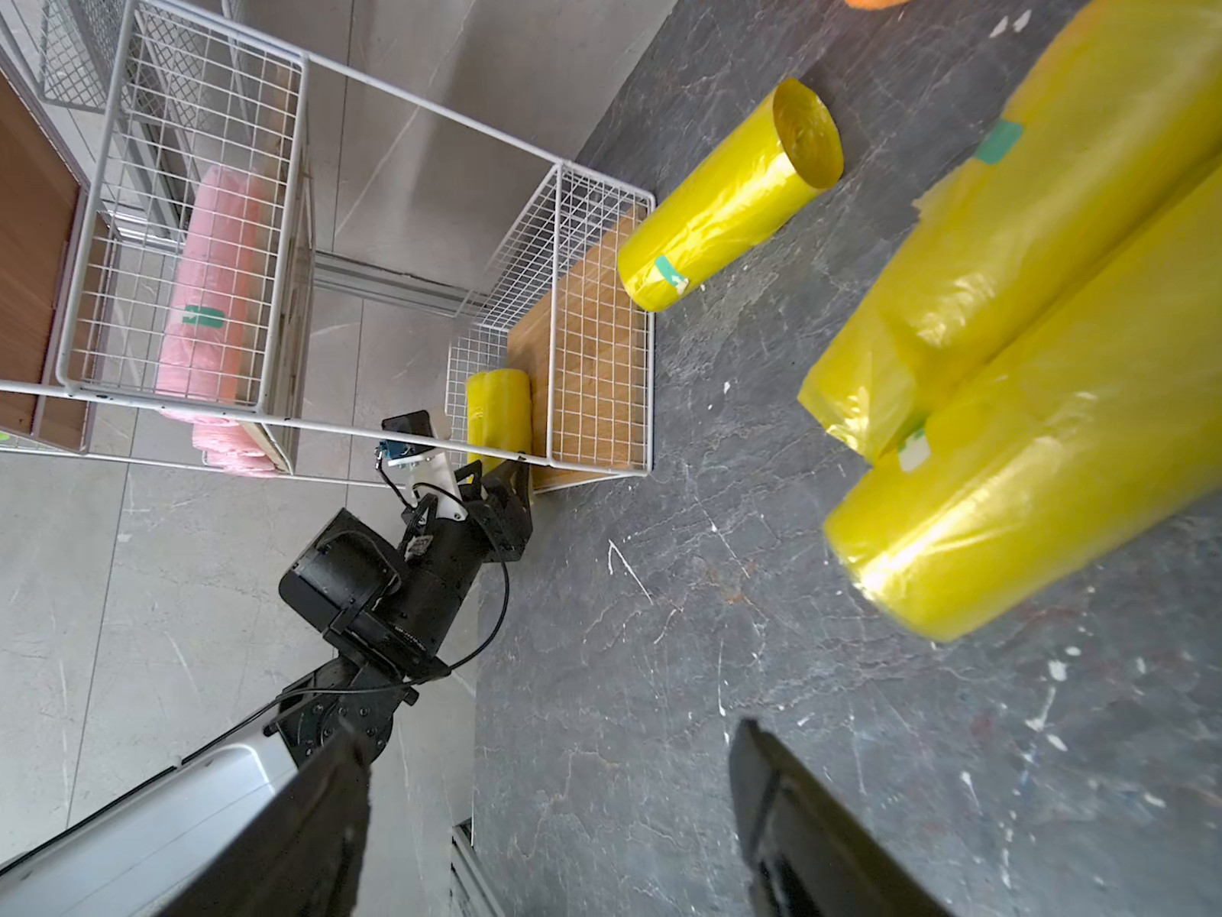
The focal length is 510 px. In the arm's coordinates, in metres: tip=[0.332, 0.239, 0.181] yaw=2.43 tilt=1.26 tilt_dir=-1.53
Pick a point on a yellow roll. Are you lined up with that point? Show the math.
Yellow roll: pixel (777, 160)
Where the gripper would land if lowered vertically: (1040, 706)
Offset right in the image: about -0.029 m
Offset up in the image: about 0.208 m
Image right, in the arm's axes = (cos(yaw), sin(yaw)) = (cos(2.43), sin(2.43)) = (-0.757, 0.653)
Image up, in the arm's axes = (-sin(yaw), cos(yaw)) = (-0.653, -0.757)
Move = offset right * image right + offset up * image up = -0.029 * (-0.757, 0.653) + 0.208 * (-0.653, -0.757) = (-0.114, -0.176) m
Target = tip + move = (0.332, 0.239) + (-0.114, -0.176) = (0.218, 0.063) m
Distance to move = sqrt((-0.114)^2 + (-0.176)^2) = 0.210 m
Lined up (within 0.02 m)? 0.210 >= 0.02, so no
